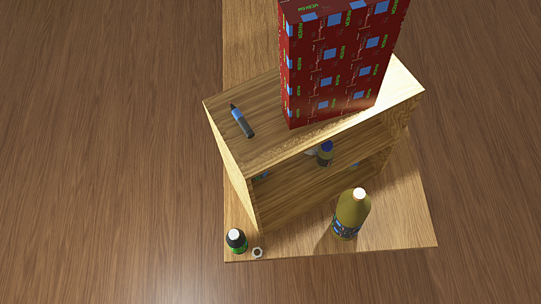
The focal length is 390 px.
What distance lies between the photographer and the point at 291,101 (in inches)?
30.70

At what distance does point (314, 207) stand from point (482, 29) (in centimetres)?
193.3

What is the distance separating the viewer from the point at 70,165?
2.17 meters

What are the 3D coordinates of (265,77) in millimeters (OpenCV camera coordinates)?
(-12, -180, 948)

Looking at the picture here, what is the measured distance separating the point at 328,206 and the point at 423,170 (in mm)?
980

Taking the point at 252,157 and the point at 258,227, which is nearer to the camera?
the point at 252,157

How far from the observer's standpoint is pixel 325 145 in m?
1.01

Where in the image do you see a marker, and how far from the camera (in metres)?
(242,122), 0.872 metres

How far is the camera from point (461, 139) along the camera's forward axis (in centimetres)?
213.5

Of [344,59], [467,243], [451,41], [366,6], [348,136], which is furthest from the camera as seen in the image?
[451,41]

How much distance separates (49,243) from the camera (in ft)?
6.49

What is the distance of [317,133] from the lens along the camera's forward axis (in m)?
0.87

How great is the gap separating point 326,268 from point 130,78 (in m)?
1.62

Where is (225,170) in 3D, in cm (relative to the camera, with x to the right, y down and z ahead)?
(-15.8, 6.5, 137.8)

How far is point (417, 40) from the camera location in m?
2.46

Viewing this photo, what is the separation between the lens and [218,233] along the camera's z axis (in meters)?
1.96

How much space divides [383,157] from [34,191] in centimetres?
185.3

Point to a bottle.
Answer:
(236,240)

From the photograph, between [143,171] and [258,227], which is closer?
[258,227]
